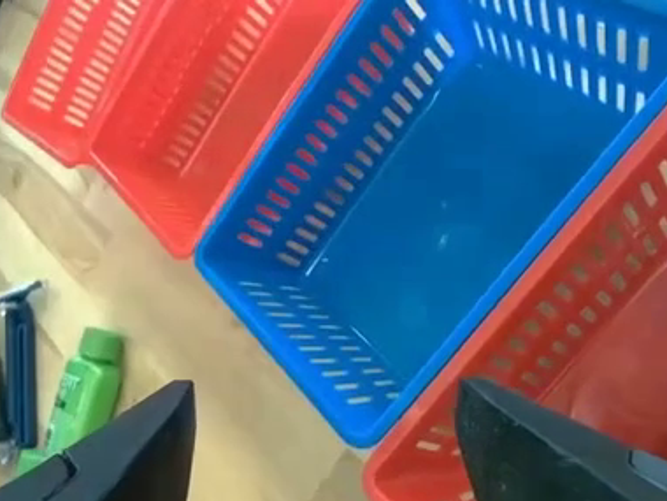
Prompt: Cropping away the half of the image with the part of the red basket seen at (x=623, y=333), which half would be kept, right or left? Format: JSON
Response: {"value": "left"}

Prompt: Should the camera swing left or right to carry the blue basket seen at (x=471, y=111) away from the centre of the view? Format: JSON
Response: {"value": "left"}

